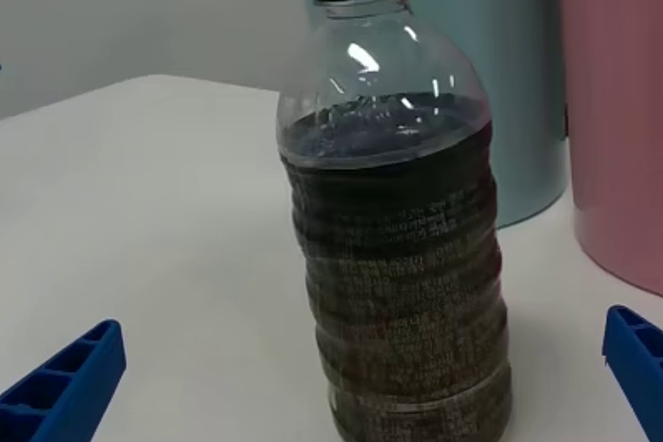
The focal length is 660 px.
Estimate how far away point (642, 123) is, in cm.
27.4
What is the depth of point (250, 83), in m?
1.70
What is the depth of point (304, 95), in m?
0.19
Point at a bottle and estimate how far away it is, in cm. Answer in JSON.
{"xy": [384, 148], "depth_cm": 17.8}
